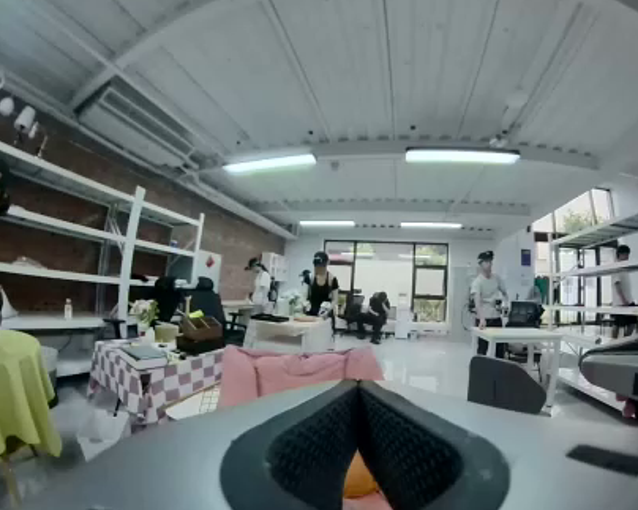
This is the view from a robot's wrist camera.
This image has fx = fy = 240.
Looking at this photo, what's the depth of pixel (199,390)? Answer: approximately 1.22 meters
Is pixel (204,225) less than 6 meters from the camera? Answer: yes
How far away does pixel (315,349) sit from the point where this was shot? Answer: approximately 2.14 meters
Now find how far pixel (315,349) is from pixel (515,389). Answer: approximately 1.66 meters
Between pixel (204,225) and pixel (199,390), what's the distance? Answer: approximately 3.34 meters
Guess how far pixel (266,337) is from the lens. Answer: approximately 2.08 meters
What depth does the camera see pixel (542,101) at? Answer: approximately 1.38 meters
what is distance of pixel (221,240) to the camera Answer: approximately 4.46 meters
